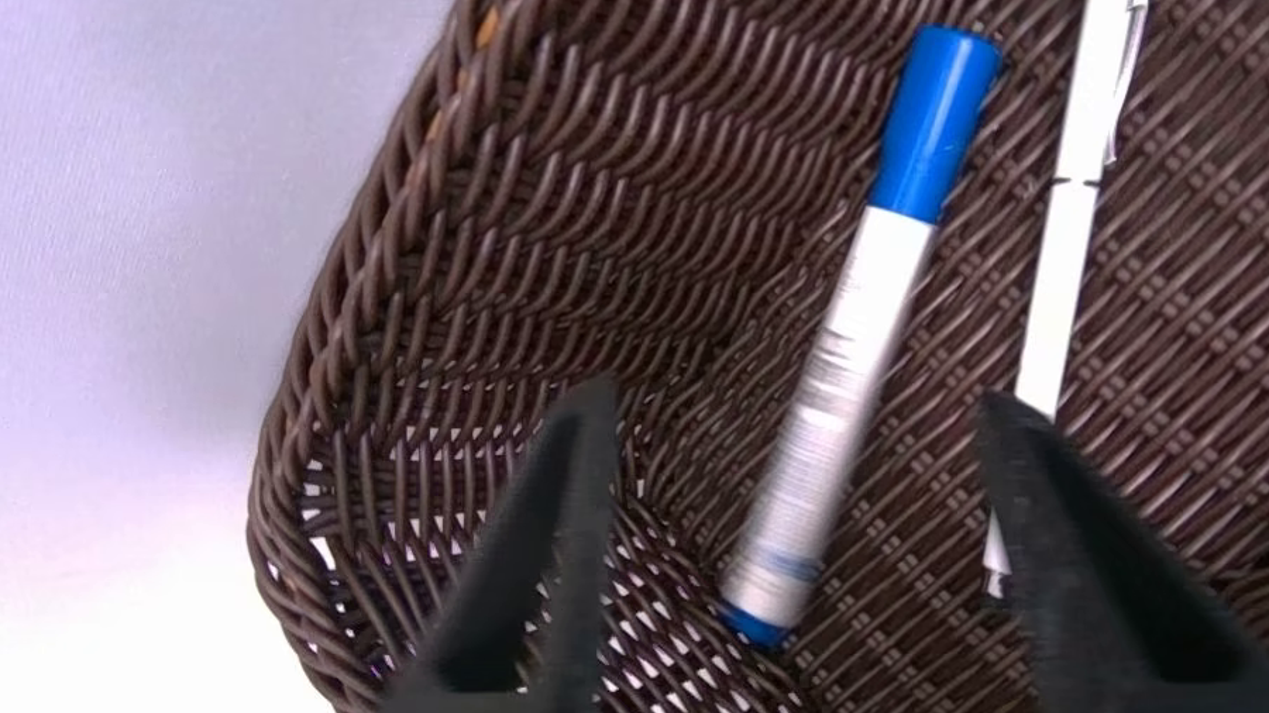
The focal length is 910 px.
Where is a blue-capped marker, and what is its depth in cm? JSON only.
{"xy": [953, 61], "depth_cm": 19.1}
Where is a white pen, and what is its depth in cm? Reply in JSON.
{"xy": [1117, 4], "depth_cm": 18.1}
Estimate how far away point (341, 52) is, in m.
0.153
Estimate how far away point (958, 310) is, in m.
0.211
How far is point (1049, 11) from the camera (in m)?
0.195
